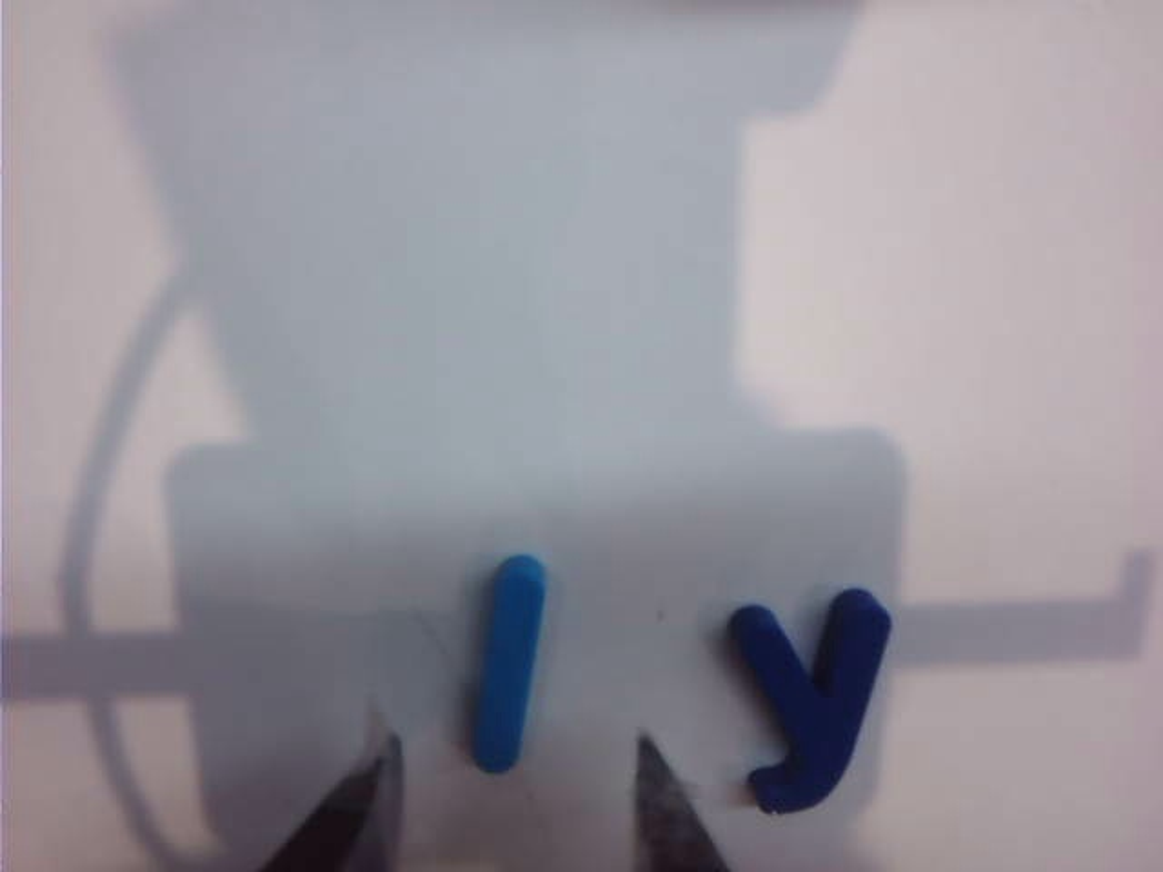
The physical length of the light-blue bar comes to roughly 3.4 cm.
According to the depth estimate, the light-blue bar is 12.1 cm from the camera.
